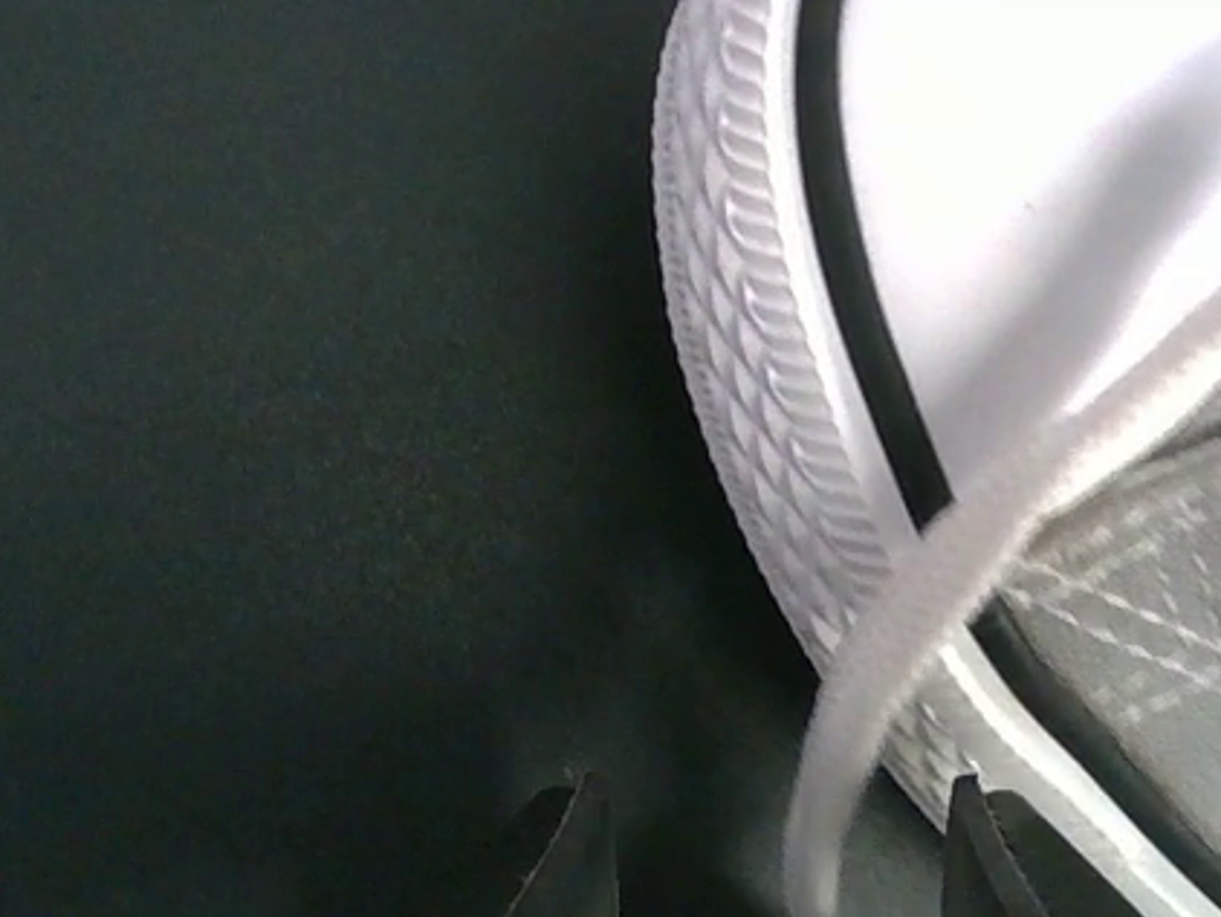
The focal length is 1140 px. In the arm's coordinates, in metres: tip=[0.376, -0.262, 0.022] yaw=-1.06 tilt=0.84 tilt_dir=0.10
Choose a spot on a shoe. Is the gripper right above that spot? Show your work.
Shoe: pixel (1210, 484)
Going straight down, the gripper lands at: (703, 844)
Gap right in the image ≈ 0.032 m
Gap up in the image ≈ 0.030 m
Image right, in the arm's axes = (cos(yaw), sin(yaw)) = (cos(-1.06), sin(-1.06)) = (0.489, -0.872)
Image up, in the arm's axes = (-sin(yaw), cos(yaw)) = (0.872, 0.489)
Move = gap right × image right + gap up × image up = 0.032 × (0.489, -0.872) + 0.030 × (0.872, 0.489) = (0.042, -0.013) m
New position = tip + move = (0.376, -0.262) + (0.042, -0.013) = (0.418, -0.275) m
Distance to move = √(0.042² + (-0.013)²) = 0.044 m
Lined up (within 0.02 m)? 0.044 ≥ 0.02, so no
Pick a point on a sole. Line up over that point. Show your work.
Sole: pixel (779, 397)
Going straight down, the gripper lands at: (703, 844)
Gap right in the image ≈ -0.004 m
Gap up in the image ≈ 0.036 m
Image right, in the arm's axes = (cos(yaw), sin(yaw)) = (cos(-1.06), sin(-1.06)) = (0.489, -0.872)
Image up, in the arm's axes = (-sin(yaw), cos(yaw)) = (0.872, 0.489)
Move = gap right × image right + gap up × image up = -0.004 × (0.489, -0.872) + 0.036 × (0.872, 0.489) = (0.029, 0.021) m
New position = tip + move = (0.376, -0.262) + (0.029, 0.021) = (0.405, -0.241) m
Distance to move = √(0.029² + 0.021²) = 0.036 m
Lined up before moving (within 0.02 m)? 0.036 ≥ 0.02, so no
